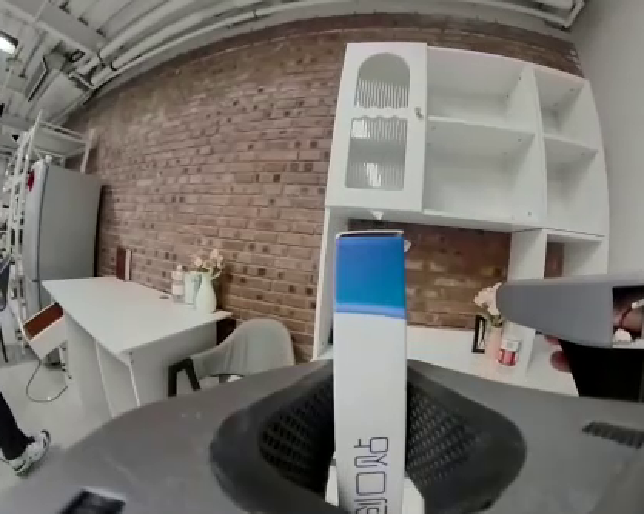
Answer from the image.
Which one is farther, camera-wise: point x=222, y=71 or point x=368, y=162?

I'd go with point x=222, y=71.

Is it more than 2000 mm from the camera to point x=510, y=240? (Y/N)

N.

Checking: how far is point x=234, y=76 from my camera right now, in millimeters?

I'd estimate 1225 mm.

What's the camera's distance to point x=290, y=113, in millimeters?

1109 mm, roughly.

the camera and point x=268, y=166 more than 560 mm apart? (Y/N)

Y.

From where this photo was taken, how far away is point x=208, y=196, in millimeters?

Its depth is about 1279 mm.

